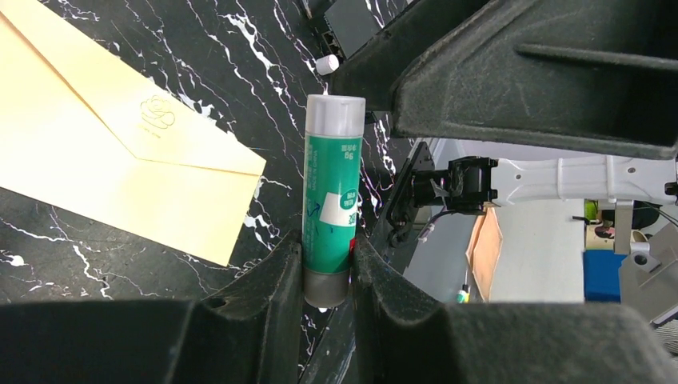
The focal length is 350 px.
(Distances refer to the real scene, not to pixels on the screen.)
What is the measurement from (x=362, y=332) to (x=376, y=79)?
0.287 ft

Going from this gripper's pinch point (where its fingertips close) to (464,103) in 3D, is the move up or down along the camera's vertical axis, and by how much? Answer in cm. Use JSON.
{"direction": "up", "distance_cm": 4.1}

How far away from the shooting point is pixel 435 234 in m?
0.71

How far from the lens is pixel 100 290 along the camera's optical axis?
0.23 meters

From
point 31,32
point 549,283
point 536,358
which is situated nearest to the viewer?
point 536,358

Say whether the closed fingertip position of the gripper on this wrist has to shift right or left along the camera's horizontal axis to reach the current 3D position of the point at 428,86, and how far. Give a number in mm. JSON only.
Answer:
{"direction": "right", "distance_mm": 25}

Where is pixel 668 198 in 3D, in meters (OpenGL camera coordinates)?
(0.375, -0.004, -0.381)

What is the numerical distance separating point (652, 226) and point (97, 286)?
3456 millimetres

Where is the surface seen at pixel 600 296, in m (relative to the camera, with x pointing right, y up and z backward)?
(1.740, -0.658, -2.221)

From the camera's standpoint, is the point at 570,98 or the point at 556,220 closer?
the point at 570,98

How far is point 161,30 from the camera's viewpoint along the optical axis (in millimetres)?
272

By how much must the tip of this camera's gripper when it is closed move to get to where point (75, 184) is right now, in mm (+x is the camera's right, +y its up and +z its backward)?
(-165, 25, -73)

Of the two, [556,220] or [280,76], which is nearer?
[280,76]

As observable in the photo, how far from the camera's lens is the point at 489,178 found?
1.653ft

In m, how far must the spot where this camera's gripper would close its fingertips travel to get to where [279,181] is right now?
0.23

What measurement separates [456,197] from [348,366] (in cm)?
29.2

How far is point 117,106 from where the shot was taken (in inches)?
9.53

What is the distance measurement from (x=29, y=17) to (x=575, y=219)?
326.8cm

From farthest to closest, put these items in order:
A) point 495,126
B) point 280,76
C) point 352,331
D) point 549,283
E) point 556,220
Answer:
1. point 556,220
2. point 549,283
3. point 352,331
4. point 280,76
5. point 495,126

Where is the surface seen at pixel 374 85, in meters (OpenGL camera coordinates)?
(0.015, 0.041, -0.128)

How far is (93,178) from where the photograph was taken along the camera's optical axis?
231mm

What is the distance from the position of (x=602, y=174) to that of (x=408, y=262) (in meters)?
0.31

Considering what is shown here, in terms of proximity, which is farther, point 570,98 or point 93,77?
point 93,77

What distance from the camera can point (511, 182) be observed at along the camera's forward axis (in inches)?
19.13

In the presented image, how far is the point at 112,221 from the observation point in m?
0.24

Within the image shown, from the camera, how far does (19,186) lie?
0.20 meters
